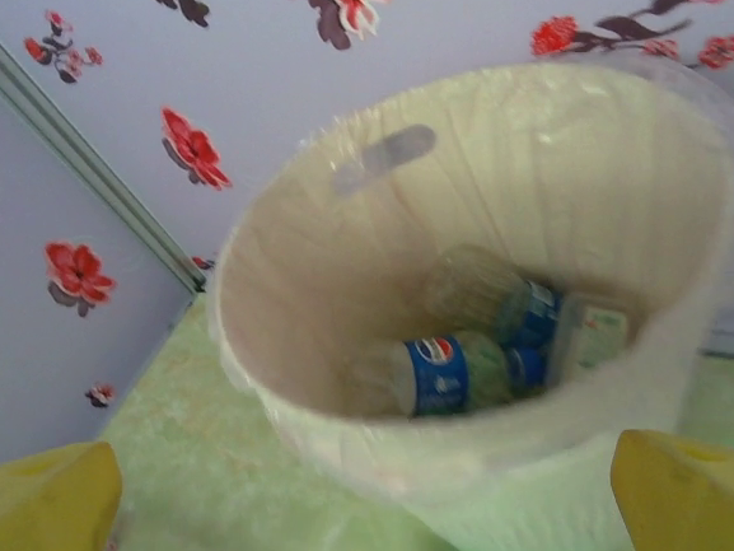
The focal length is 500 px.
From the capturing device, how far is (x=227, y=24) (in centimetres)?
43.0

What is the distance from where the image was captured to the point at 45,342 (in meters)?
0.67

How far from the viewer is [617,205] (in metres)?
0.33

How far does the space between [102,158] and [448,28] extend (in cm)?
54.3

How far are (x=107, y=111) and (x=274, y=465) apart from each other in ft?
1.53

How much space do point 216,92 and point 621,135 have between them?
0.38 metres

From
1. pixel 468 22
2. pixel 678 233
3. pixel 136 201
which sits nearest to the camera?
pixel 678 233

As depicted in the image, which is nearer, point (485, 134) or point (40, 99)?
point (485, 134)

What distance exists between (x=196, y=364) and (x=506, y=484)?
1.858ft

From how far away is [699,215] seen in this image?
233mm

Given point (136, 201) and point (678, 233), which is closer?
point (678, 233)

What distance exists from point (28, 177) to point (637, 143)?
0.70m

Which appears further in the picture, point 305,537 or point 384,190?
point 305,537

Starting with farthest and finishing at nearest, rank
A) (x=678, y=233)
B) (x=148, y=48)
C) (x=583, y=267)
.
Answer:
(x=148, y=48), (x=583, y=267), (x=678, y=233)

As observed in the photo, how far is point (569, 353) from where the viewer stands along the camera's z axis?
14.13 inches

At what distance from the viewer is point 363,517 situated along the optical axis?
18.45 inches

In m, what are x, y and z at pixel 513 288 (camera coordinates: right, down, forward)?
(0.124, 0.011, 0.425)

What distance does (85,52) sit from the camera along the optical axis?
1.735 feet

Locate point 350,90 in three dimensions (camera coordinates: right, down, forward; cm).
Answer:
(-1.5, -16.3, 43.3)

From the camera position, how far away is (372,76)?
0.41 metres

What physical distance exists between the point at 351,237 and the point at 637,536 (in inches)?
12.77

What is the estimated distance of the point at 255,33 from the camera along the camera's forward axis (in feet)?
1.40

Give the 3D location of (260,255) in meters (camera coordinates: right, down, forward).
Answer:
(-0.070, -0.013, 0.325)
